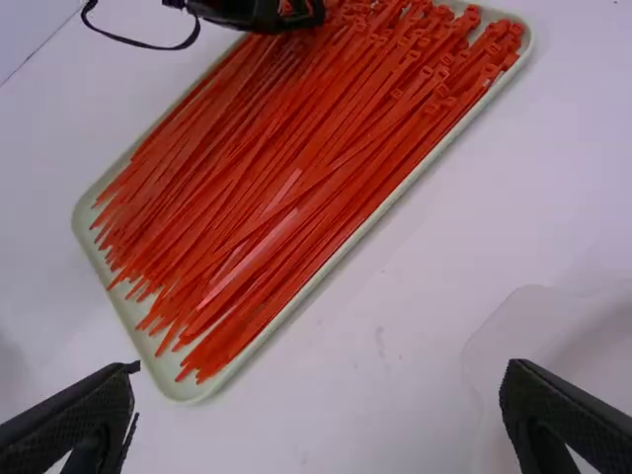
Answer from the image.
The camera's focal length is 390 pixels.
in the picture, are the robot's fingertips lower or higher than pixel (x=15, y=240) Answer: lower
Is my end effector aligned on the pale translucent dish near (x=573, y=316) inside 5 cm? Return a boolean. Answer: false
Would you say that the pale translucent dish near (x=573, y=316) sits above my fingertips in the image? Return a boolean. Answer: true
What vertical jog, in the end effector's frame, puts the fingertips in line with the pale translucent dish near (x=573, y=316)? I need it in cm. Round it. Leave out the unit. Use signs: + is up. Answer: -3
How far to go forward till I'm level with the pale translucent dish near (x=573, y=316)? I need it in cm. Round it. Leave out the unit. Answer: 7
